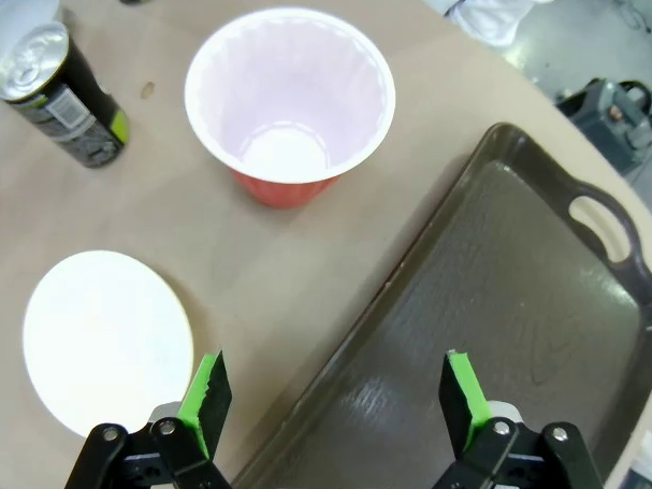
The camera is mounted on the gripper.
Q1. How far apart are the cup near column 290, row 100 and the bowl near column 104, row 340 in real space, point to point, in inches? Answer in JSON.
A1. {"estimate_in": 7.4}

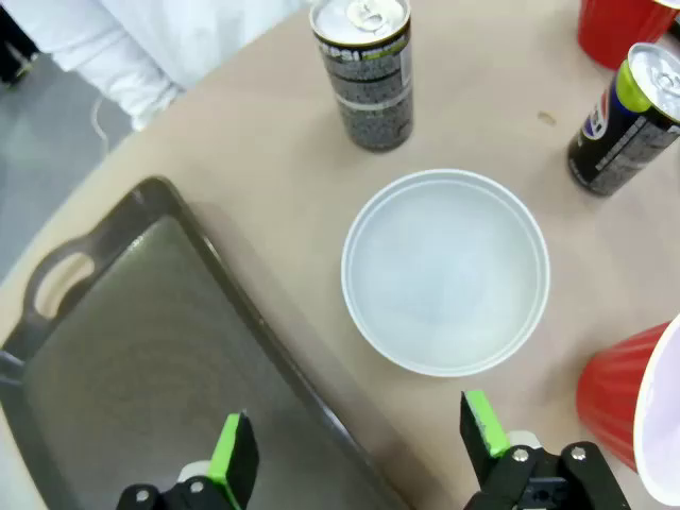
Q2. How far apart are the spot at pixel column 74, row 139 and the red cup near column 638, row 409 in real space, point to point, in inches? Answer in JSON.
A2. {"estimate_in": 85.6}

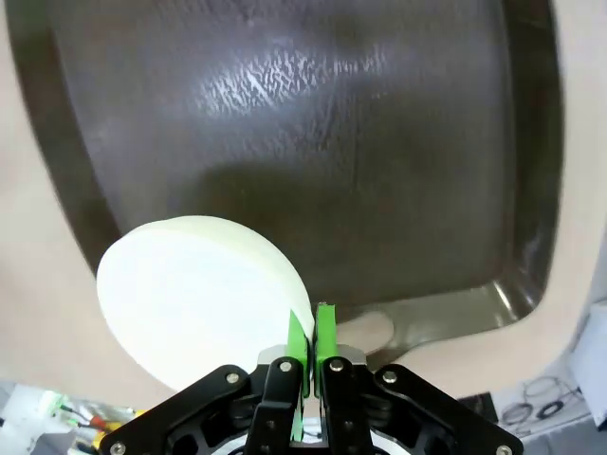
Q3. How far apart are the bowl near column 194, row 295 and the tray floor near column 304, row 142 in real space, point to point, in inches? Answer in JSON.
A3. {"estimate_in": 3.6}

